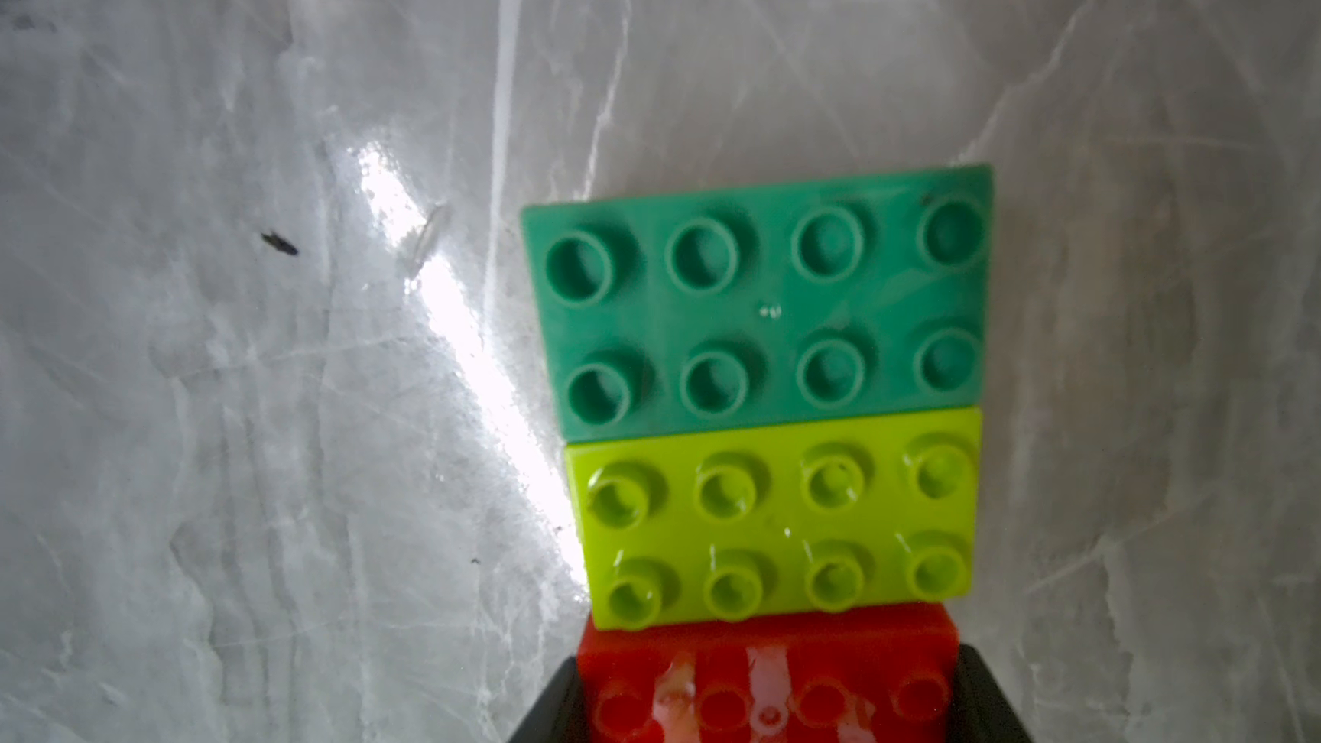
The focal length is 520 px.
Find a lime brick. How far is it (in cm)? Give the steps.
Position in the image: (780, 511)
Edges: (580, 539), (975, 502)
Apparent span = √((975 − 580)² + (539 − 502)²) = 397 px
Actual span ≈ 6.0 cm
Distance from the camera = focal length × actual span / apparent span = 520 × 6.0 / 397 = 7.9 cm
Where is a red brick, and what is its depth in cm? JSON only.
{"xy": [768, 732], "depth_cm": 8.6}
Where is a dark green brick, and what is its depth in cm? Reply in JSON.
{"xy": [757, 299], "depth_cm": 6.9}
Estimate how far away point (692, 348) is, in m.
0.070
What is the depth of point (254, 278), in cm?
10.6
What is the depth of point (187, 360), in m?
0.110
